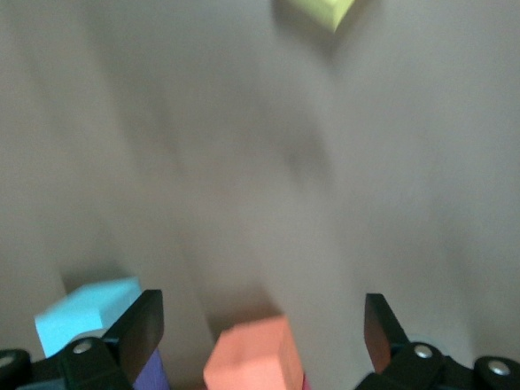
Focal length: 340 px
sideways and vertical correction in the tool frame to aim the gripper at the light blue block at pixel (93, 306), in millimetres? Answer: 147mm left and 49mm down.
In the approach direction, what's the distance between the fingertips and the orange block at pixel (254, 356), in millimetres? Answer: 89mm.
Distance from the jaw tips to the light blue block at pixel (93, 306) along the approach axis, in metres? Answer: 0.109m.
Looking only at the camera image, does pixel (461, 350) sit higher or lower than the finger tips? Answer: Lower.
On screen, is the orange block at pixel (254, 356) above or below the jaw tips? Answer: Below.
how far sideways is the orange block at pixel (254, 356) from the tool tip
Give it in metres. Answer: 0.014m left.
